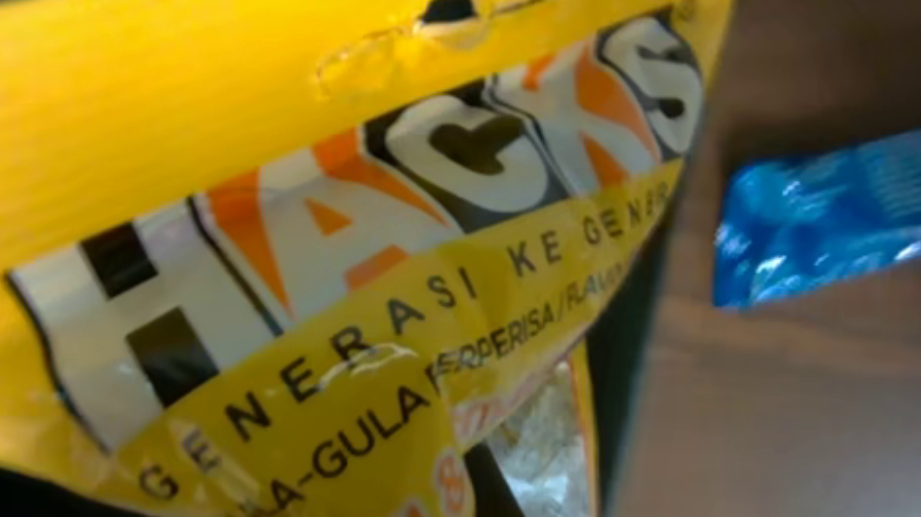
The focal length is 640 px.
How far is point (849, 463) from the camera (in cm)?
27.0
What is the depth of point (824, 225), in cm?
21.2
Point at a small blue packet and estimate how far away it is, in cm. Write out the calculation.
Position in the image: (906, 196)
Edges: (875, 141), (904, 260)
Span in the image = √((904 - 875)² + (260 - 141)²) = 122 px
Real span ≈ 4.3 cm
Distance = focal length × real span / span in the image = 640 × 4.3 / 122 = 22.6 cm
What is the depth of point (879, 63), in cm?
24.2
